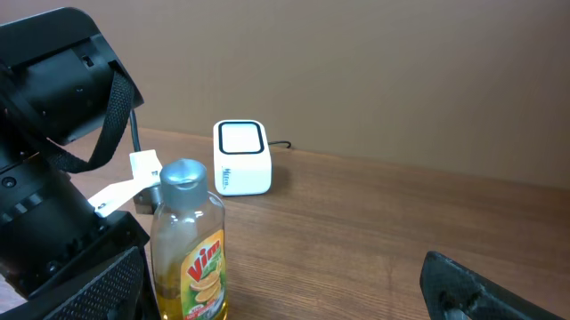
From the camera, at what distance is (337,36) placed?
0.53m

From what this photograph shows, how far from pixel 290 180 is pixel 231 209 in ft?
0.43

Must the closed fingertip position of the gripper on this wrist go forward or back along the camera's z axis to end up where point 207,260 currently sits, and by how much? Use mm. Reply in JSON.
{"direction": "forward", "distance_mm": 114}

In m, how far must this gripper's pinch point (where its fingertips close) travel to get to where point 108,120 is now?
0.14

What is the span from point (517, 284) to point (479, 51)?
0.38 meters

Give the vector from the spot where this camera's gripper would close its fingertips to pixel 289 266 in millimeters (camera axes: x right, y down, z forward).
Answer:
(8, 90, 242)

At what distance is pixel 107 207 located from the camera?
202 millimetres

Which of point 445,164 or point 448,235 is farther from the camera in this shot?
point 445,164

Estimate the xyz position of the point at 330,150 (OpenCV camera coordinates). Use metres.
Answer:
(0.106, -0.019, 0.634)

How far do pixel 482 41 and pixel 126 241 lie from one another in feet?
1.94

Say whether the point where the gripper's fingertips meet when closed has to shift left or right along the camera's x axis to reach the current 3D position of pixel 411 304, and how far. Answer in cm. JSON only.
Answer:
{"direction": "right", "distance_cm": 13.4}

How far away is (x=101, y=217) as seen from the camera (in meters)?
0.20

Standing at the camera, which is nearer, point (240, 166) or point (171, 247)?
point (171, 247)

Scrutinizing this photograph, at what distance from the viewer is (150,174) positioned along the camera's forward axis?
0.730 ft

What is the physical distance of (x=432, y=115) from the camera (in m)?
0.56

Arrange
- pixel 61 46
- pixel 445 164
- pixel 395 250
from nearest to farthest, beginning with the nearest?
1. pixel 61 46
2. pixel 395 250
3. pixel 445 164

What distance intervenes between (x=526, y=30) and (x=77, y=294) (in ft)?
2.12

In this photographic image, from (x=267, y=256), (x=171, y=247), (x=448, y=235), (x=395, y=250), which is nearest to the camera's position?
(x=171, y=247)

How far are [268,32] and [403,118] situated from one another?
0.31m

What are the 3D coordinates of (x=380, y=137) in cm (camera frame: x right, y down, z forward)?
(20.3, -4.5, 59.6)

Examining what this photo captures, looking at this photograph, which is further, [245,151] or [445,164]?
[445,164]

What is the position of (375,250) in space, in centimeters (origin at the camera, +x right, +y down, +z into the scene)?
(11.9, 11.7, 36.9)

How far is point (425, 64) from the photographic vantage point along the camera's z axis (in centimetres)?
52.0

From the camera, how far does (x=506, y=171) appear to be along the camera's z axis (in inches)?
22.40

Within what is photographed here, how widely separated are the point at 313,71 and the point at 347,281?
1.305 ft

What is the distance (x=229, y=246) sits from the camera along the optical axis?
36.0 centimetres

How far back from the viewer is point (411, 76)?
1.752 feet
